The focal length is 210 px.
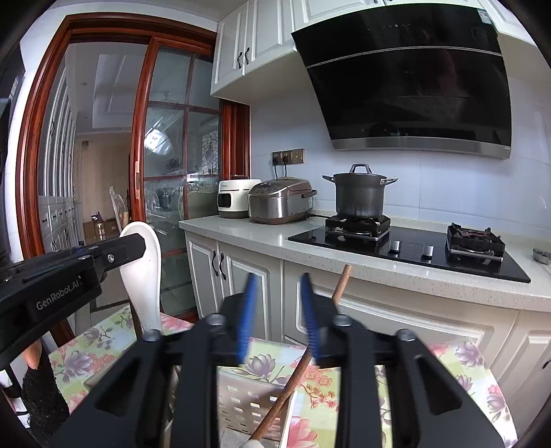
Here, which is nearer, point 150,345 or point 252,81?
point 150,345

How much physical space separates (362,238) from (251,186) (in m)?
0.707

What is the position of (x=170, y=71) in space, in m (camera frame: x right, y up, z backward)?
(-0.746, 1.099, -1.058)

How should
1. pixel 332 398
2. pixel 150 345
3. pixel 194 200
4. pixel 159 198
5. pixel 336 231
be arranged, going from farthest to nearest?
pixel 194 200 > pixel 159 198 > pixel 336 231 > pixel 332 398 > pixel 150 345

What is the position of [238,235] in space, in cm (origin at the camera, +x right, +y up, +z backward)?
(-15.1, -3.0, -81.9)

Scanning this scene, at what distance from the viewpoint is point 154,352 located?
6.1 cm

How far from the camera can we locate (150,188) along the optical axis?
3.758 ft

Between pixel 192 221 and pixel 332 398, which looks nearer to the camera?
pixel 332 398

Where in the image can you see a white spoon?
[145, 276]

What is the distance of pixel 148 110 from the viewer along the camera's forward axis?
102.2cm

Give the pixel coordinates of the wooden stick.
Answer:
[339, 286]

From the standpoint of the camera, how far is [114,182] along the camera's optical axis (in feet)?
14.068

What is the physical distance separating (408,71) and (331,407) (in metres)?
1.009

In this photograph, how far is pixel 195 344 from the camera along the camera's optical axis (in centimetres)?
6.8

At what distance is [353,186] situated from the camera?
27.59 inches

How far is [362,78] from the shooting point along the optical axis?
0.672m

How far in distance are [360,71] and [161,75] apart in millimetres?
1257

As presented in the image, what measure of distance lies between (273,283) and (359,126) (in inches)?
30.38

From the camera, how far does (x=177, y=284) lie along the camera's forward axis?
1381 mm
